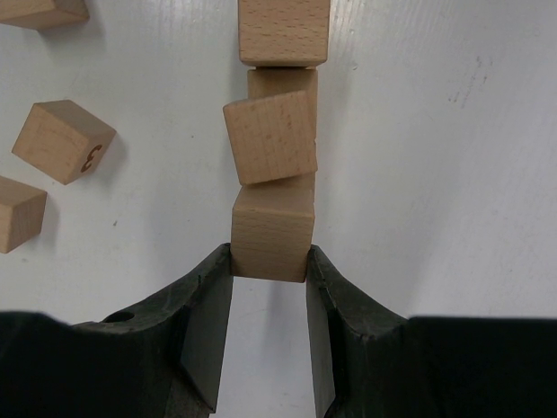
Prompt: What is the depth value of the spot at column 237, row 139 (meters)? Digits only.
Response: 0.128

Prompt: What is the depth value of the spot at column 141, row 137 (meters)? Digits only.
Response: 0.200

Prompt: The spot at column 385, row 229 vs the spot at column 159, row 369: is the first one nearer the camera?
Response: No.

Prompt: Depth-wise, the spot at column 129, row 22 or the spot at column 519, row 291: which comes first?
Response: spot at column 129, row 22

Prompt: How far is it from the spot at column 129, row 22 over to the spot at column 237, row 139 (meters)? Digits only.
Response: 0.107

